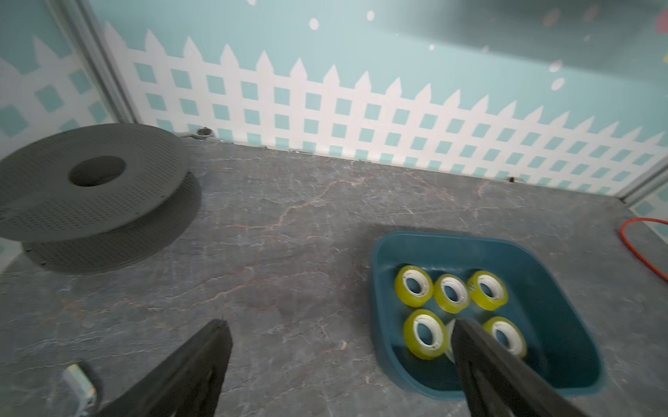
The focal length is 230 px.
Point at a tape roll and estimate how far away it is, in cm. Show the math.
Location: (414, 299)
Endpoints: (400, 299), (426, 272)
Apparent size = √((426 - 400)² + (299 - 272)²) = 37 px
Physical size ≈ 5.3 cm
Depth = focal length · physical size / apparent size = 230 · 5.3 / 37 = 32.9 cm
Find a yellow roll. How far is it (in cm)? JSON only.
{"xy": [490, 303], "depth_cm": 32.5}
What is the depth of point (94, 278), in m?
0.27
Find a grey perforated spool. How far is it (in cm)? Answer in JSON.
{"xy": [108, 251], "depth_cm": 29.3}
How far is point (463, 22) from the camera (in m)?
0.37
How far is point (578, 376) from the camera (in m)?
0.26
